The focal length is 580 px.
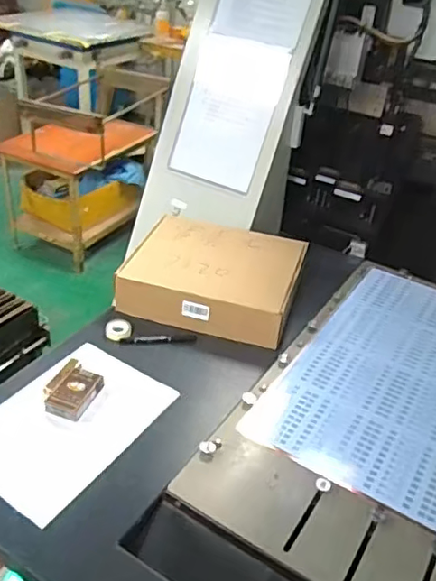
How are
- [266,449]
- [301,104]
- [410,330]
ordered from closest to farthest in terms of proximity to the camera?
[266,449] → [410,330] → [301,104]

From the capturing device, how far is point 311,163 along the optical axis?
1.436 m

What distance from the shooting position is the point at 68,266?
273.5cm

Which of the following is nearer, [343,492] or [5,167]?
[343,492]

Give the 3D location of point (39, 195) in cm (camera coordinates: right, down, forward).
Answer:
(-87.7, -46.7, 282.3)

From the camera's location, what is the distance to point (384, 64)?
1367 millimetres

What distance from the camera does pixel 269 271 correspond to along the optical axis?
1130mm

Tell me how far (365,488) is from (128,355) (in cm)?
45.3

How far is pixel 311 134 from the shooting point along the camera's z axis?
1.392 meters

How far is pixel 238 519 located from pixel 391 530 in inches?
7.80

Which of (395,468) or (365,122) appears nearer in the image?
(395,468)

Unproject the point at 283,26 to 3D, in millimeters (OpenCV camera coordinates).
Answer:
(145, -580, 1268)

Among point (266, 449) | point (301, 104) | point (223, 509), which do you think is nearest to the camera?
point (223, 509)

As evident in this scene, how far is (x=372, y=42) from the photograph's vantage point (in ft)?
4.393

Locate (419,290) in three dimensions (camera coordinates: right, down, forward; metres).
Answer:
(0.426, 0.001, 1.237)

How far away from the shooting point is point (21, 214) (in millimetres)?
2813

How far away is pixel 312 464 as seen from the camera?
839 millimetres

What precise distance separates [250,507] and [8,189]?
7.682ft

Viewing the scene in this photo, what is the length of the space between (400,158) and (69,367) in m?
0.953

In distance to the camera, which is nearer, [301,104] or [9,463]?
[9,463]

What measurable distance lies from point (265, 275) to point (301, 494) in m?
0.445

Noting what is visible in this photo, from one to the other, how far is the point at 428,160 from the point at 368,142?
0.634ft

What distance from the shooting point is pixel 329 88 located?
4.357ft
